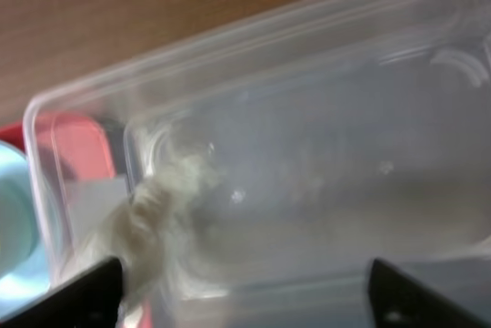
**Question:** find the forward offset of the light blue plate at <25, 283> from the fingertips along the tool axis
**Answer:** 14.5 centimetres

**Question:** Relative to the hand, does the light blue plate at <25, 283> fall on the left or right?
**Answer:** left

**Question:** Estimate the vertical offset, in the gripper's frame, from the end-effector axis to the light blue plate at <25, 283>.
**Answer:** down by 16.2 centimetres

